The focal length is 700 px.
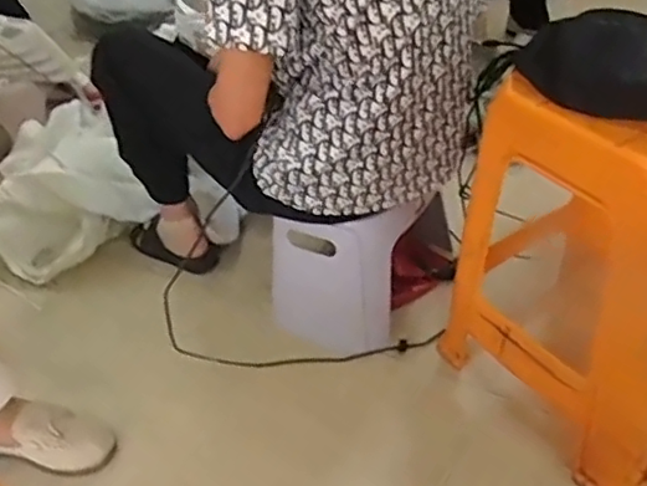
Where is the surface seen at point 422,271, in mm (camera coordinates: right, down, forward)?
(181, 51, 1254)

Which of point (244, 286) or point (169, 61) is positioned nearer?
point (169, 61)

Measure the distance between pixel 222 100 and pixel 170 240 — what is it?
55.8 cm

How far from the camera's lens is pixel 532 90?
80.1cm

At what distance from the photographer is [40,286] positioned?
1358 mm

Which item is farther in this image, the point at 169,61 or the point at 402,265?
the point at 402,265

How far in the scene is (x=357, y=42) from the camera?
2.695 ft

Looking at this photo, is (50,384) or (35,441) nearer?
(35,441)

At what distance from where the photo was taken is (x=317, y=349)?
115.2 cm

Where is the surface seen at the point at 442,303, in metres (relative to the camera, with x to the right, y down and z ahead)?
(0.217, 0.110, 1.253)

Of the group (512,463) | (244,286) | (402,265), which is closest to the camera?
(512,463)

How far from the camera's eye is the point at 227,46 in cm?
79.6

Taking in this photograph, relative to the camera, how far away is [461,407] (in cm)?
105.2

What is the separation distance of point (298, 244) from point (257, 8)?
425mm

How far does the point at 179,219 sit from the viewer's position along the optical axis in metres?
1.311

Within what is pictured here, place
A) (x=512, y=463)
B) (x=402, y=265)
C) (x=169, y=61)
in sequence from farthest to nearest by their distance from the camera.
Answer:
(x=402, y=265), (x=169, y=61), (x=512, y=463)

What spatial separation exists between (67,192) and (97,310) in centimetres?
22.7

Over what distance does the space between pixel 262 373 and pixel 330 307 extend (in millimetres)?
151

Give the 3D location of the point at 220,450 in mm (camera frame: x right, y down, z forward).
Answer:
(-148, 301, 1043)

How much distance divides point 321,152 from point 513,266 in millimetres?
477

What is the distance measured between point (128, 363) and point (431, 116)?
0.643 m

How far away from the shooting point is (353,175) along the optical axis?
943 millimetres

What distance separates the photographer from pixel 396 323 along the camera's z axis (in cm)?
121.4
